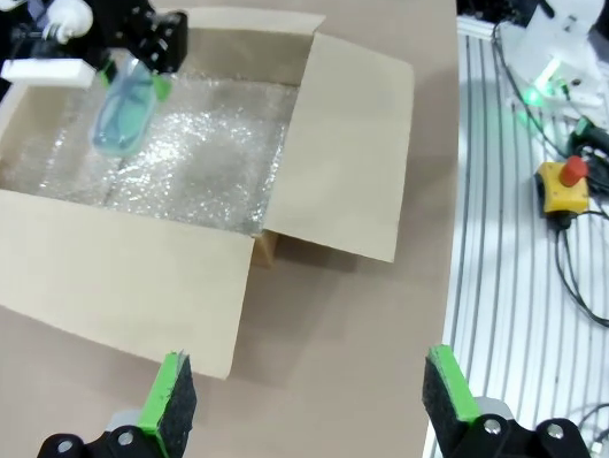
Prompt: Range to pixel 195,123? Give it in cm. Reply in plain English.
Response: The camera sees pixel 195,123 at a depth of 52 centimeters.

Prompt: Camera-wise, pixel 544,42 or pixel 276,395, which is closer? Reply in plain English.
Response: Of the two, pixel 544,42 and pixel 276,395, the one nearest the camera is pixel 276,395.

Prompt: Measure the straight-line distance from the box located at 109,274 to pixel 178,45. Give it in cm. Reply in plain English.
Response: Going straight from the box located at 109,274 to pixel 178,45 covers 22 centimeters.

